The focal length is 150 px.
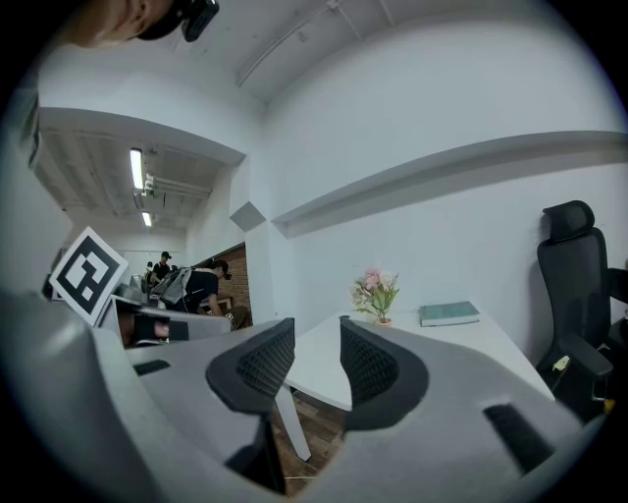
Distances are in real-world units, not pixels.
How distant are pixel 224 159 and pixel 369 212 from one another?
1402 mm

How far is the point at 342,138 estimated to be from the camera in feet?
2.522

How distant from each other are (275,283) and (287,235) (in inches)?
16.68

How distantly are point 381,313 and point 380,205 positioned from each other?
61.5 centimetres

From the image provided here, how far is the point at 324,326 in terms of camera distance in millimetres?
723

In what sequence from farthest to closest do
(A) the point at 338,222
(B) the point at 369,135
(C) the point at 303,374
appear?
1. (A) the point at 338,222
2. (B) the point at 369,135
3. (C) the point at 303,374

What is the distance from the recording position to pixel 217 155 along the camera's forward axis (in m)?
1.107

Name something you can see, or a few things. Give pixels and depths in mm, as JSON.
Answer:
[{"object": "flowers", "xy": [375, 290], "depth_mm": 420}]

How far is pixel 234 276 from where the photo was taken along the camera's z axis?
2.004 metres

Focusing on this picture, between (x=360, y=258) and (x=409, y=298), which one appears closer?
(x=409, y=298)

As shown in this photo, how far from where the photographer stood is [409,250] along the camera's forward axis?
0.695m

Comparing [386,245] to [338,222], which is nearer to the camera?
[386,245]

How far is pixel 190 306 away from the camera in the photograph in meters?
1.013

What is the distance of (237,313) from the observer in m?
1.508

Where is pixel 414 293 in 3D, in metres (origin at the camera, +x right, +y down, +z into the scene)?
(0.518, 0.234, 0.666)

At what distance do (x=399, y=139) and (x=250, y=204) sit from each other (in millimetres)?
1063

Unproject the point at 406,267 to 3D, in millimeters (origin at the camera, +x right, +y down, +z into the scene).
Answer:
(483, 102, 701)

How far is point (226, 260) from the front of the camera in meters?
2.199
